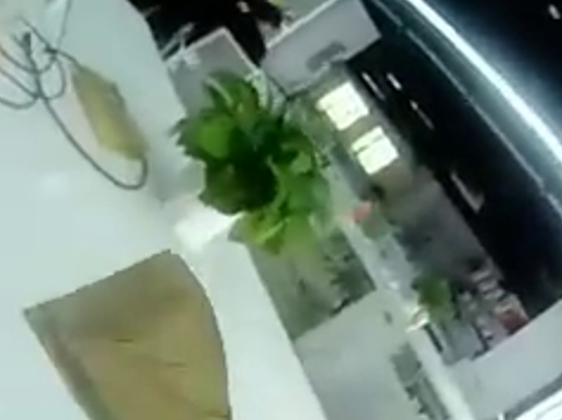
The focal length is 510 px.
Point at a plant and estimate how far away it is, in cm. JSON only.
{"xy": [257, 153], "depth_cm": 85.6}
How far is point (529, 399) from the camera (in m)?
4.31
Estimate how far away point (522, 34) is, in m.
3.25
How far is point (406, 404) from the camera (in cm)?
107.5
